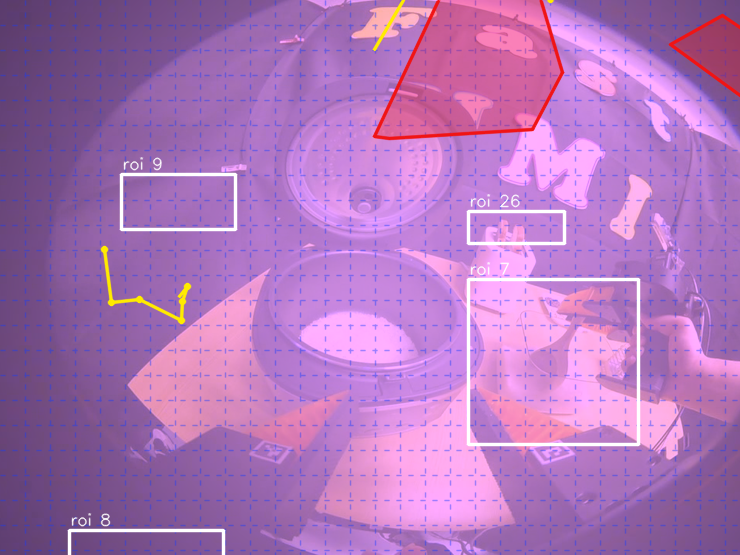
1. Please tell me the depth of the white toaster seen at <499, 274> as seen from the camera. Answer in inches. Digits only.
19.1
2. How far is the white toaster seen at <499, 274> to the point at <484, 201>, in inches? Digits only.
14.3
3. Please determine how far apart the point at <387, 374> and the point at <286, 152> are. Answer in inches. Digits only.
10.6
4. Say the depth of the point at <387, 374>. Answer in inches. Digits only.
6.8
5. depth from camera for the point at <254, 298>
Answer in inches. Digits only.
17.7
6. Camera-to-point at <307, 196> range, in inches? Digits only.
11.4
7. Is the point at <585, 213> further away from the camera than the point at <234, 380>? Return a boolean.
True
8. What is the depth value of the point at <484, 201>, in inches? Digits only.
27.7
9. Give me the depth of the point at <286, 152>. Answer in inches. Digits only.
9.1
